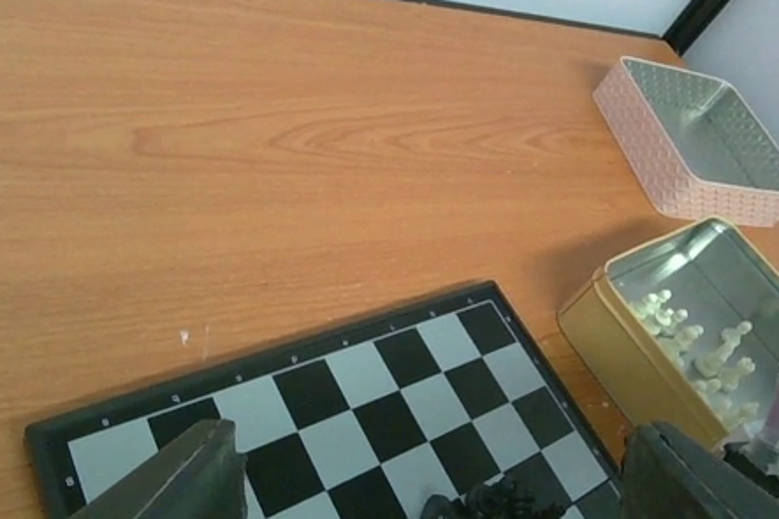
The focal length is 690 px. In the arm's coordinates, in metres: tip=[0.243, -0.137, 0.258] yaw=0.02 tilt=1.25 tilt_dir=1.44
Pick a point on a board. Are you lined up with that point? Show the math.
Board: at (382, 414)
Spot straight below the gripper: below the image
Error right in the image ≈ 0.074 m
Error up in the image ≈ 0.139 m
Image right, in the arm's axes = (cos(yaw), sin(yaw)) = (cos(0.02), sin(0.02)) = (1.000, 0.020)
Image up, in the arm's axes = (-sin(yaw), cos(yaw)) = (-0.020, 1.000)
Move = error right × image right + error up × image up = 0.074 × (1.000, 0.020) + 0.139 × (-0.020, 1.000) = (0.071, 0.140) m
Target = tip + move = (0.243, -0.137) + (0.071, 0.140) = (0.314, 0.003) m
Distance to move = √(0.071² + 0.140²) = 0.157 m
Lined up (within 0.02 m)? 0.157 ≥ 0.02, so no
